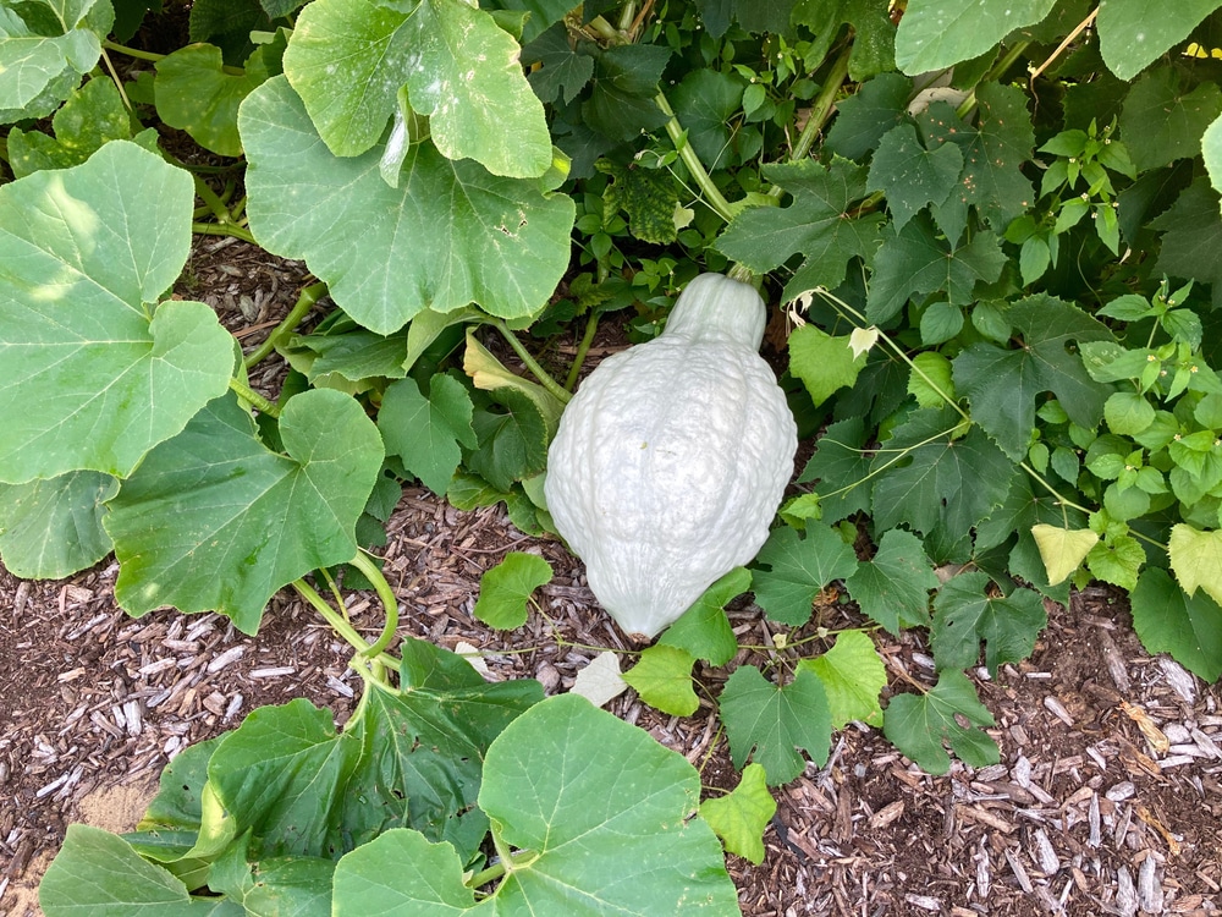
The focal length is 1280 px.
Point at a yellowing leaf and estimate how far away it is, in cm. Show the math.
Position in the image: (742, 814)
Opposite edges: (737, 854), (750, 764)
Span in pixels = √((750 − 737)² + (854 − 764)²) = 91 px
True span ≈ 7.6 cm
Depth = focal length × true span ÷ span in pixels = 1280 × 7.6 ÷ 91 = 106.9 cm
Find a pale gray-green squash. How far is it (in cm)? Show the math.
Position in the image: (675, 457)
Opposite edges: (618, 624), (736, 281)
Span in pixels = √((736 − 618)² + (624 − 281)²) = 363 px
True span ≈ 33.1 cm
Depth = focal length × true span ÷ span in pixels = 1280 × 33.1 ÷ 363 = 116.7 cm
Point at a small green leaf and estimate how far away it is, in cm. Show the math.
Position in the image: (807, 225)
Opposite edges: (728, 257), (864, 196)
Span in pixels = √((864 − 728)² + (257 − 196)²) = 149 px
True span ≈ 13.7 cm
Depth = focal length × true span ÷ span in pixels = 1280 × 13.7 ÷ 149 = 117.7 cm
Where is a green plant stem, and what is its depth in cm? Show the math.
Position in the image: (694, 163)
Opposite edges: (655, 95), (728, 221)
Span in pixels = √((728 − 655)² + (221 − 95)²) = 146 px
True span ≈ 14.6 cm
Depth = focal length × true span ÷ span in pixels = 1280 × 14.6 ÷ 146 = 128.0 cm
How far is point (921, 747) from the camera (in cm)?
115.5
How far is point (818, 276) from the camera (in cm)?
117.4
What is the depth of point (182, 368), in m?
1.020
